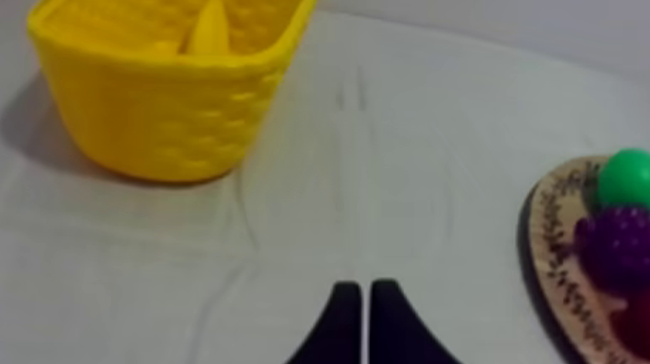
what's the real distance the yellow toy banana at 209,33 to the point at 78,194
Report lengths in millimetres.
209 millimetres

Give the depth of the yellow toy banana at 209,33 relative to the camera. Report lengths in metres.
0.507 metres

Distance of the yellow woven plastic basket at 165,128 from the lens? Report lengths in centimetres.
35.3 centimetres

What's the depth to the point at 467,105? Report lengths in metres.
0.564 metres

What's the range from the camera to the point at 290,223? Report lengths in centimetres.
39.6 centimetres

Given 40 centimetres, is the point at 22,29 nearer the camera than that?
no

